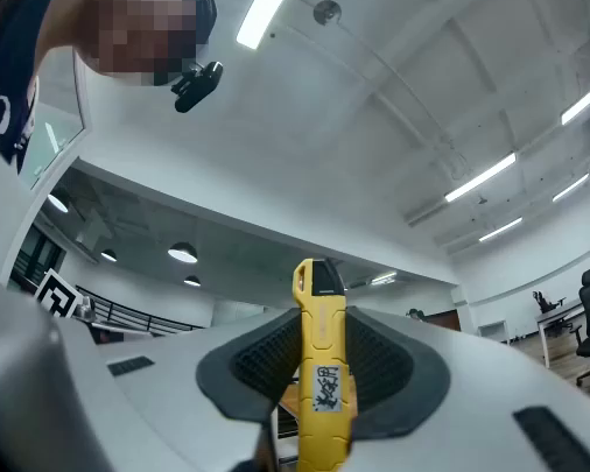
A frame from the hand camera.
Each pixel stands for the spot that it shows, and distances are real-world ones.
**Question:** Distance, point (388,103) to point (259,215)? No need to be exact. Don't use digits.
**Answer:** two hundred forty-one centimetres

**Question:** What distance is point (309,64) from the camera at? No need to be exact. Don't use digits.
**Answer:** one hundred sixty-nine centimetres

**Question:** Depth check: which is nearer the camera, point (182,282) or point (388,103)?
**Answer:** point (388,103)

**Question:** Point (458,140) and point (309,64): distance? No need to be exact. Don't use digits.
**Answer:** two hundred seventy-eight centimetres

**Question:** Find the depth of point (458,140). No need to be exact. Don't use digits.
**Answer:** two hundred two centimetres

